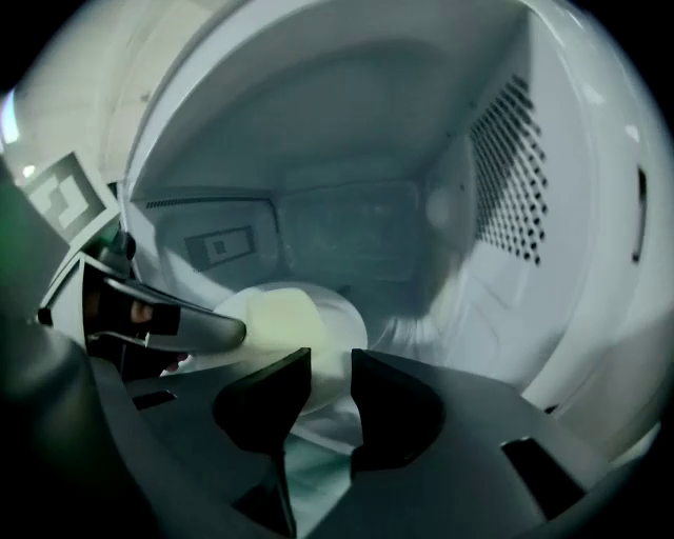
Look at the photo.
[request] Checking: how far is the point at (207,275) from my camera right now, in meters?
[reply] 0.212 m.
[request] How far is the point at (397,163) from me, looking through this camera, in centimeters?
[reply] 16.9 cm.
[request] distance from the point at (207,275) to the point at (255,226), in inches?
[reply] 5.2 in.
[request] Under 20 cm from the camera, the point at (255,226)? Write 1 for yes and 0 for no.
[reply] 0
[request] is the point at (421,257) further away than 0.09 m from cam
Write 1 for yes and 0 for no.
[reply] 1
